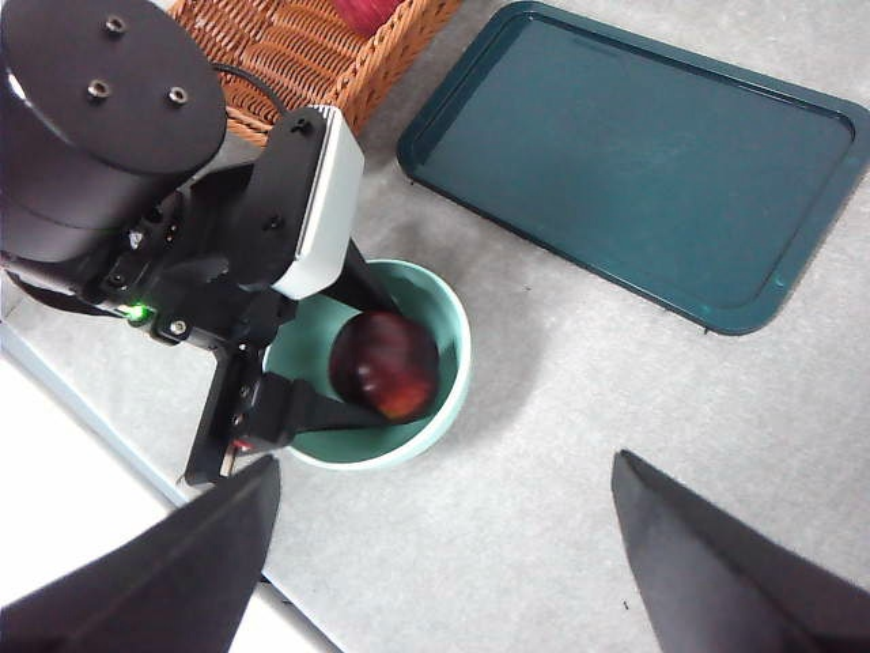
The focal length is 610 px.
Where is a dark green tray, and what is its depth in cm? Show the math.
Pixel: (640, 162)
Endpoints: (461, 57), (824, 237)
Apparent span = √((824 - 461)² + (237 - 57)²) = 405 px
Physical span ≈ 27.0 cm
Distance = focal length × physical span / apparent span = 610 × 27.0 / 405 = 40.7 cm
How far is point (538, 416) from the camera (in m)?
0.348
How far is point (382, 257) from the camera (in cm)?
41.2
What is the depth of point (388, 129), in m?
0.452
